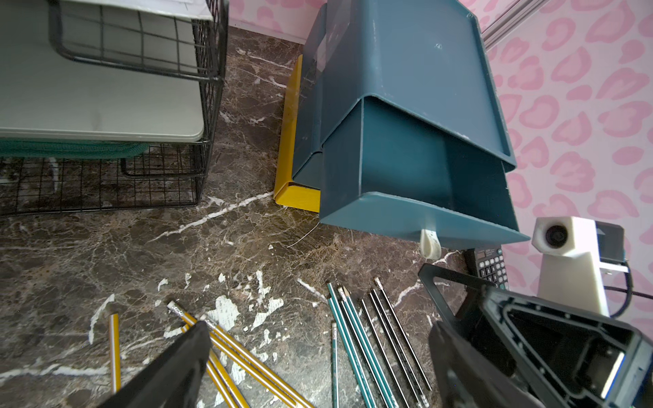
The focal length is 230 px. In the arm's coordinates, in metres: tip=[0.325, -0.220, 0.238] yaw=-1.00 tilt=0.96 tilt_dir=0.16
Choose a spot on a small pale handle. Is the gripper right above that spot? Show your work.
Small pale handle: pixel (429, 242)
Spot straight below the gripper: (228, 313)
Gap right in the picture: about 0.134 m
Gap up in the picture: about 0.057 m
Picture right, in the arm's axes = (cos(yaw), sin(yaw)) = (cos(-1.00), sin(-1.00)) = (0.540, -0.841)
Picture up, in the arm's axes = (-sin(yaw), cos(yaw)) = (0.841, 0.540)
Move = gap right * picture right + gap up * picture up = 0.134 * (0.540, -0.841) + 0.057 * (0.841, 0.540) = (0.120, -0.082) m
Goal = tip + move = (0.325, -0.220) + (0.120, -0.082) = (0.445, -0.302) m
Length of the move = sqrt(0.120^2 + (-0.082)^2) = 0.145 m
Lined up (within 0.02 m)? 0.145 >= 0.02, so no
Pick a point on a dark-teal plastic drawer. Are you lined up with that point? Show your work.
Dark-teal plastic drawer: pixel (454, 193)
Spot straight below the gripper: (228, 313)
Gap right in the picture: about 0.209 m
Gap up in the picture: about 0.121 m
Picture right, in the arm's axes = (cos(yaw), sin(yaw)) = (cos(-1.00), sin(-1.00)) = (0.540, -0.841)
Picture up, in the arm's axes = (-sin(yaw), cos(yaw)) = (0.841, 0.540)
Move = gap right * picture right + gap up * picture up = 0.209 * (0.540, -0.841) + 0.121 * (0.841, 0.540) = (0.215, -0.110) m
Goal = tip + move = (0.325, -0.220) + (0.215, -0.110) = (0.540, -0.330) m
Length of the move = sqrt(0.215^2 + (-0.110)^2) = 0.242 m
Lined up (within 0.02 m)? 0.242 >= 0.02, so no
